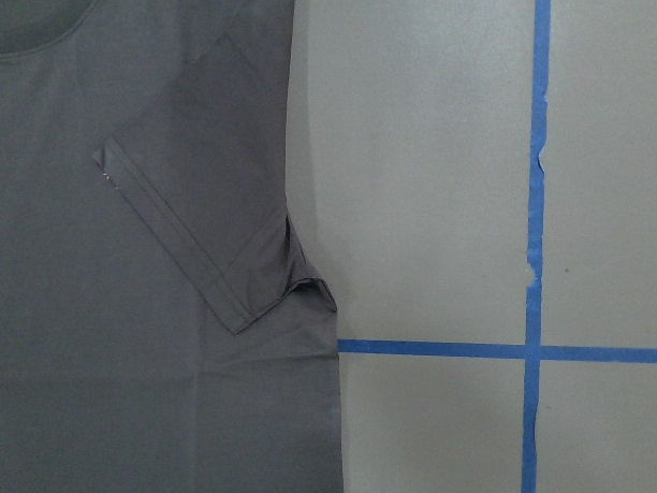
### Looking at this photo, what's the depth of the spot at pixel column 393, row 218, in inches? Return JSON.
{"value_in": 13.9}

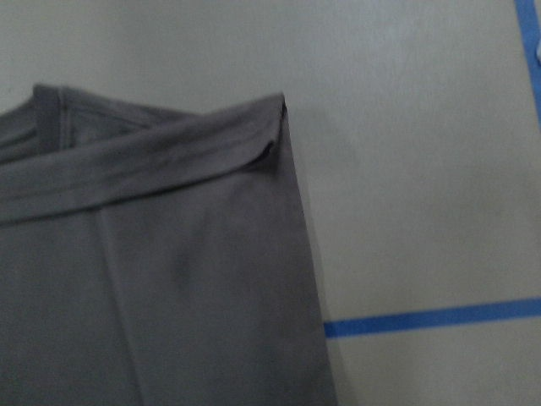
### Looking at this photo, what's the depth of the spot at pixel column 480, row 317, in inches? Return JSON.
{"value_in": 8.2}

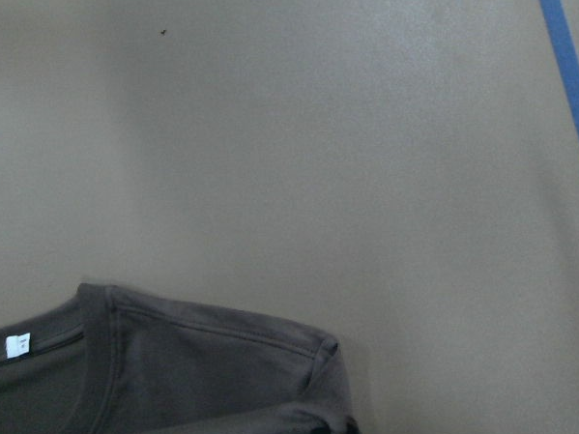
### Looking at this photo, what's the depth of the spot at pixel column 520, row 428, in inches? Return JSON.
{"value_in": 9.0}

